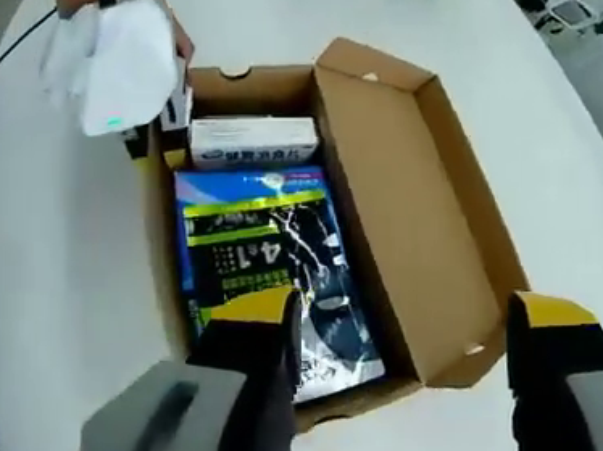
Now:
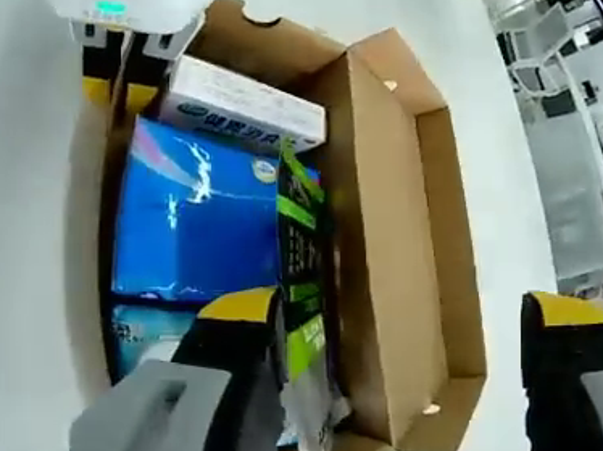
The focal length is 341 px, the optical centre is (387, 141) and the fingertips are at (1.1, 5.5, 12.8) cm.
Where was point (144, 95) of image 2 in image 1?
[177, 157]
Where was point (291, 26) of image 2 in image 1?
[260, 69]
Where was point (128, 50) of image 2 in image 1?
[152, 133]
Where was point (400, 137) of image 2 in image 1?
[396, 116]
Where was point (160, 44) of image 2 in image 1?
[170, 121]
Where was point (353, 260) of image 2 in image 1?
[358, 235]
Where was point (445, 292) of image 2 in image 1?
[480, 241]
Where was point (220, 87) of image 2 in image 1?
[223, 133]
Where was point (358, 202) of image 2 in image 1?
[347, 185]
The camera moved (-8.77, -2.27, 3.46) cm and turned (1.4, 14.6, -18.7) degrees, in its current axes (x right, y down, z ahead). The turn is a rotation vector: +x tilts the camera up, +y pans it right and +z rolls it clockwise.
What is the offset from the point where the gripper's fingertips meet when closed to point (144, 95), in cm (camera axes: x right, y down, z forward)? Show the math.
Match in image 1: (177, 157)
Lens distortion: large, but it has little effect on this depth
Corrected for the turn = (177, 157) rotated by (-1.4, -14.6, 18.7) degrees = (40, 70)
Parallax in x = 40 - 144 = -104 px
Pixels from centre = 40 - 387 = -347 px
Depth = (focal length × move right - pixels from centre × move ahead) / parallax = (341 × (-8.77) - (-347) × 3.46) / (-104) = (-2990.57 - (-1200.62)) / (-104) = -1789.95 / (-104) = 17.2 cm
Right of the camera ≈ -15.2 cm
Down from the camera ≈ -2.9 cm
Offset = (right, down, depth) - fingertips = (-15.2, -2.9, 17.2) - (1.1, 5.5, 12.8) = (-16.3, -8.4, 4.4) cm
Between the fingers? no
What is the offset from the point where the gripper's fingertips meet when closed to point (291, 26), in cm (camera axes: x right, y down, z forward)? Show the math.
Match in image 1: (260, 69)
Lens distortion: small
Corrected for the turn = (260, 69) rotated by (-1.4, -14.6, 18.7) degrees = (186, 12)
Parallax in x = 186 - 291 = -105 px
Pixels from centre = 186 - 387 = -201 px
Depth = (focal length × move right - pixels from centre × move ahead) / parallax = (341 × (-8.77) - (-201) × 3.46) / (-105) = (-2990.57 - (-695.46)) / (-105) = -2295.11 / (-105) = 21.9 cm
Right of the camera ≈ -6.6 cm
Down from the camera ≈ -8.0 cm
Offset = (right, down, depth) - fingertips = (-6.6, -8.0, 21.9) - (1.1, 5.5, 12.8) = (-7.7, -13.5, 9.1) cm
Between the fingers? no
